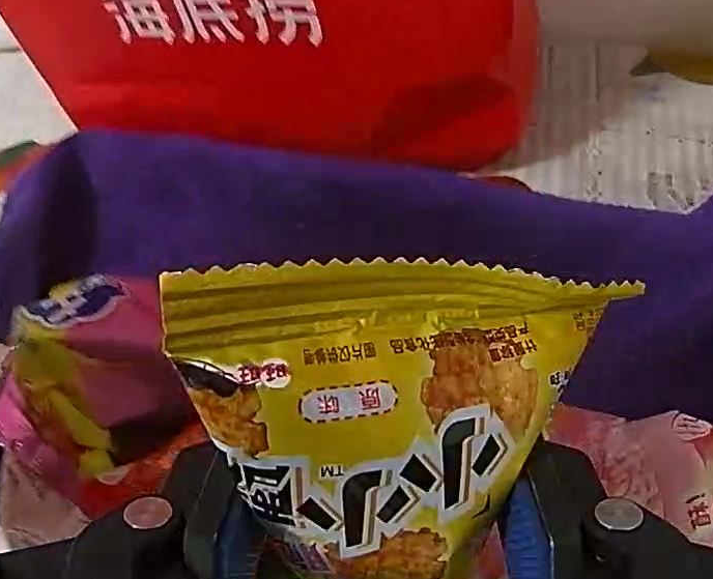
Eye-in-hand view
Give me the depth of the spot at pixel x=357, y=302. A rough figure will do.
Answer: roughly 8 centimeters
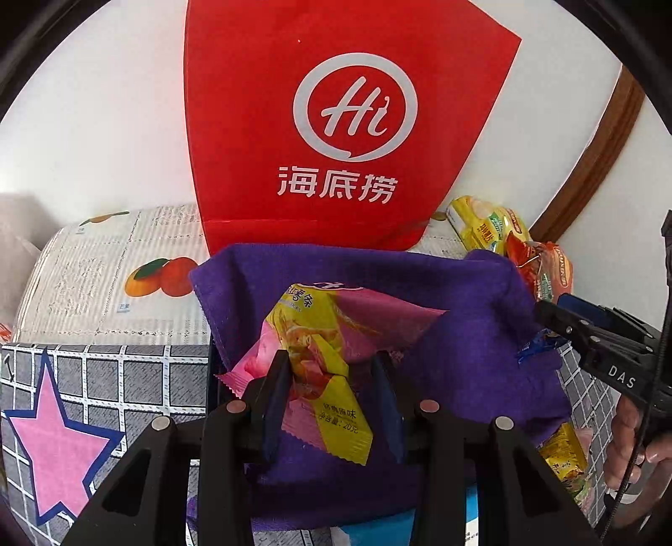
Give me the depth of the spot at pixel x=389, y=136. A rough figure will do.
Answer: roughly 16 centimeters
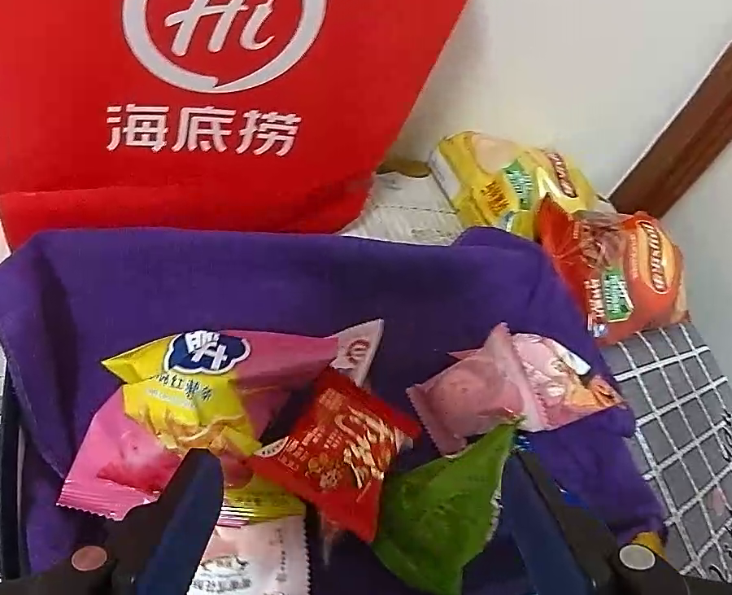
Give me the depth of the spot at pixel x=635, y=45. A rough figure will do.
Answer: roughly 41 centimeters
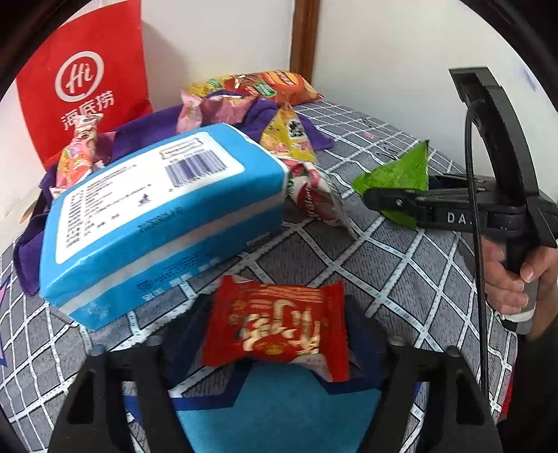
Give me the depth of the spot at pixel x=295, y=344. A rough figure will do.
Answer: roughly 9 centimeters
